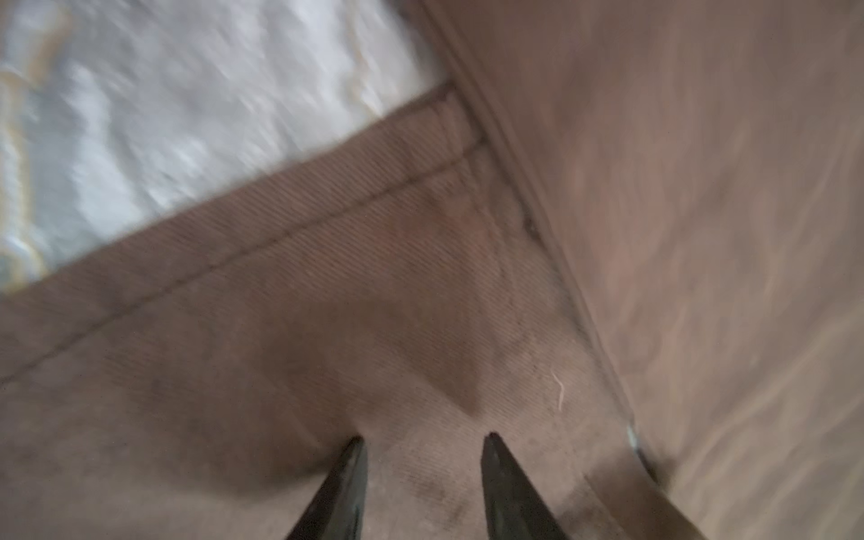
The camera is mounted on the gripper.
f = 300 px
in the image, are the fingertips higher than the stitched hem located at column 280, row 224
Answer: No.
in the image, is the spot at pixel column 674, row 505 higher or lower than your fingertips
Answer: In the image, the spot at pixel column 674, row 505 appears lower than the fingertips.
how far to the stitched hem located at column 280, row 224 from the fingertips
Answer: The stitched hem located at column 280, row 224 is located 75 millimeters from the end effector's fingertips.
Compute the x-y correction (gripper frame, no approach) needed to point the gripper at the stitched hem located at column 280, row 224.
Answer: The in-plane displacement from the gripper axis to the stitched hem located at column 280, row 224 amounts to 34 millimeters left and 66 millimeters up.
